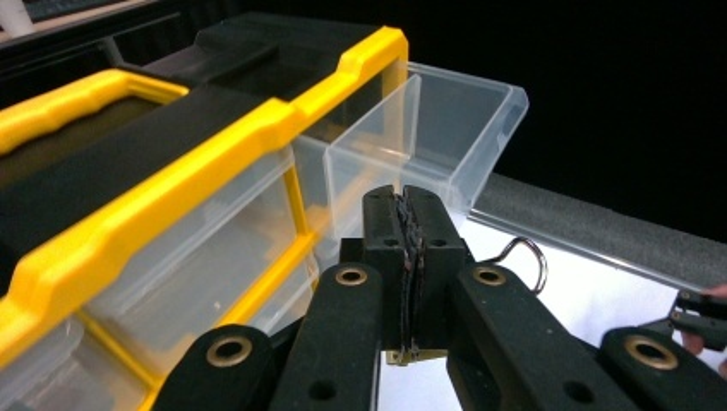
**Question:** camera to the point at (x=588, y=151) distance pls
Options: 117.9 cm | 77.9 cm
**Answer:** 117.9 cm

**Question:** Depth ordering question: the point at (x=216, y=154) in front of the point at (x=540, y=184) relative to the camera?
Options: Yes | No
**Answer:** Yes

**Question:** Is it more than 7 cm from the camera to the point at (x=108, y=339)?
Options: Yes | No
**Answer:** Yes

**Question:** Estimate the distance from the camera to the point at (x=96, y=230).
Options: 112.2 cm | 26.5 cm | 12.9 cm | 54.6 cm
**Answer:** 12.9 cm

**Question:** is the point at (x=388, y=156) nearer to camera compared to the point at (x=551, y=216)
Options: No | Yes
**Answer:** Yes

